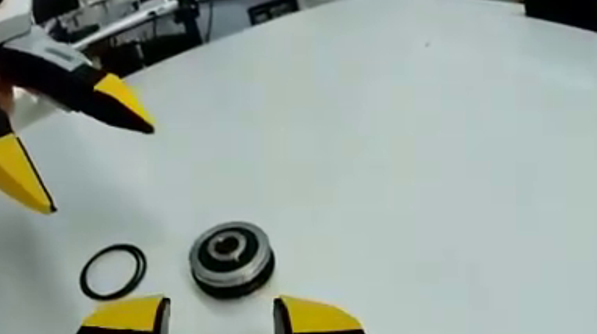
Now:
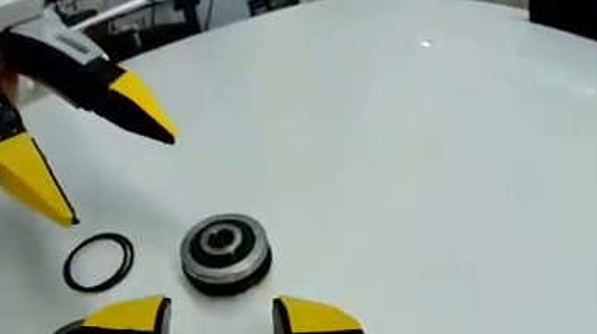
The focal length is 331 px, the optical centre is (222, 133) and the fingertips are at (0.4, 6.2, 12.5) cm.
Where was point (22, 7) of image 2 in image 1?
[12, 24]
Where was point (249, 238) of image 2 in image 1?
[252, 243]
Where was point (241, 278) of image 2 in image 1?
[246, 281]
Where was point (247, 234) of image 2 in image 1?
[251, 241]
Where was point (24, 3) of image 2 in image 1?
[13, 21]
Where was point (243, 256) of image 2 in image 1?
[247, 261]
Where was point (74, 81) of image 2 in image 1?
[62, 87]
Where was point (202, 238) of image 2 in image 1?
[209, 245]
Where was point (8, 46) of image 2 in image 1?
[2, 60]
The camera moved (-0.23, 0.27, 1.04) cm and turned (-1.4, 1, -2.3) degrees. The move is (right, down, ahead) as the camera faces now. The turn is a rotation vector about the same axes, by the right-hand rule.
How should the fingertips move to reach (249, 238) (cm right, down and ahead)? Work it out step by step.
In image 1: (252, 243)
Lens distortion: small
Corrected for the turn = (252, 243) rotated by (1.4, -1, 2.3) degrees = (242, 235)
Disparity in x = 242 - 249 = -7 px, too small to triangulate
Depth by eye ~ 14.6 cm
Right of the camera ~ 1.2 cm
Down from the camera ~ 4.8 cm
From the fingertips = (right, down, depth) - fingertips = (1.2, 4.8, 14.6) - (0.4, 6.2, 12.5) = (0.8, -1.4, 2.1) cm
Between the fingers? no
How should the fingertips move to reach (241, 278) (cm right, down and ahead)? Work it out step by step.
In image 1: (246, 281)
Lens distortion: small
Corrected for the turn = (246, 281) rotated by (1.4, -1, 2.3) degrees = (234, 272)
Disparity in x = 234 - 241 = -7 px, too small to triangulate
Depth by eye ~ 13.4 cm
Right of the camera ~ 0.8 cm
Down from the camera ~ 6.3 cm
From the fingertips = (right, down, depth) - fingertips = (0.8, 6.3, 13.4) - (0.4, 6.2, 12.5) = (0.4, 0.1, 0.9) cm
Between the fingers? maybe
